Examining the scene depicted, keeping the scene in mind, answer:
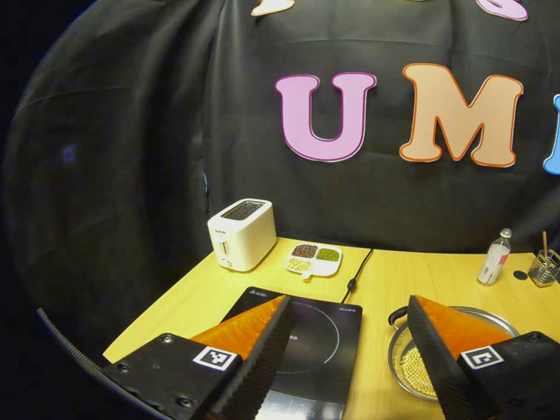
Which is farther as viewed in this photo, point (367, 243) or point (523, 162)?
point (367, 243)

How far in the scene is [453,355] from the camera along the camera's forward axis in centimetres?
6.0

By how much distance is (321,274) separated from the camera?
598mm

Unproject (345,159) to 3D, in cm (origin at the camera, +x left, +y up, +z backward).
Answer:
(-17.6, 15.7, -61.5)

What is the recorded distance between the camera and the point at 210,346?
3.58 inches

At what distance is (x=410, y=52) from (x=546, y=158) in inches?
20.15

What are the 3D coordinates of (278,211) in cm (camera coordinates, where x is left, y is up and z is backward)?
(0.7, -0.6, -80.0)

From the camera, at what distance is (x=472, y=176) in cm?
45.7

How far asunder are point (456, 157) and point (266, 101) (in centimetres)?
57.5

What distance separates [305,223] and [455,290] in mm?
509

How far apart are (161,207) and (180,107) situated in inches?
15.80

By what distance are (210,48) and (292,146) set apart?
0.582 meters

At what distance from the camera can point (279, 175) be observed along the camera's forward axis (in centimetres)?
73.9

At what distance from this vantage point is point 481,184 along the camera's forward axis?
0.452 m

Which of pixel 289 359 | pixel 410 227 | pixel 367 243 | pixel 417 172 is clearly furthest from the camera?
pixel 367 243

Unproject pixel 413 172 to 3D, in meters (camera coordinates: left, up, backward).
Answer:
(-0.344, 0.110, -0.537)

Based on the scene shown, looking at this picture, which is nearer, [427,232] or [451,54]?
[451,54]

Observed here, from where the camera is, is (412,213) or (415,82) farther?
(412,213)

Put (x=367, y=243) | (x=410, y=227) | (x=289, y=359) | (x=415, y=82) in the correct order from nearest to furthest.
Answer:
1. (x=289, y=359)
2. (x=415, y=82)
3. (x=410, y=227)
4. (x=367, y=243)

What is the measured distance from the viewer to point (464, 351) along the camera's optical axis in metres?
0.059

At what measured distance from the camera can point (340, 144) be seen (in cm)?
60.3

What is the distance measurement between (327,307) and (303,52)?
2.404ft

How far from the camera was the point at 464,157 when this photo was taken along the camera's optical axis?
0.448 m
